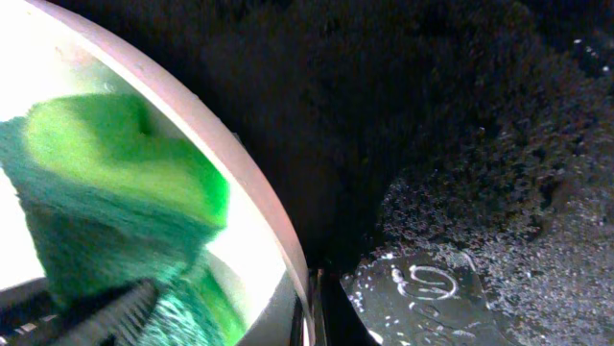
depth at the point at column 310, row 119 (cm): 7.2
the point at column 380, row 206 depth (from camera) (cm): 7.8
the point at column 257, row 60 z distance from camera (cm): 6.9
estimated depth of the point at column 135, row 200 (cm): 7.6
